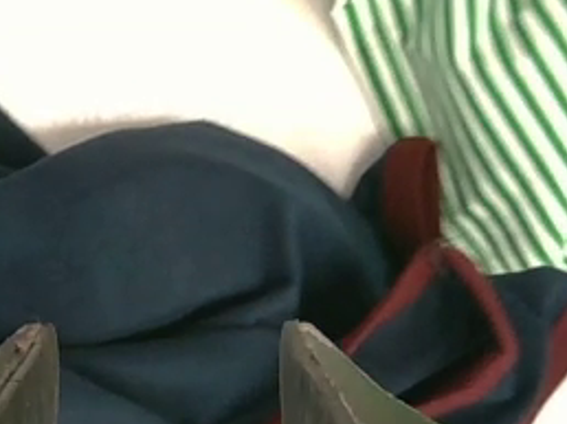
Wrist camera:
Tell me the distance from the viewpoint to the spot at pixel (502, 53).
Close to 34.3 centimetres.
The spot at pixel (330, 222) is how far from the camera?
Approximately 30.7 centimetres.
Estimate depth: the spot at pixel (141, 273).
It's roughly 26.2 centimetres from the lens.
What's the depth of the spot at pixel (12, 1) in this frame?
About 29.8 centimetres.
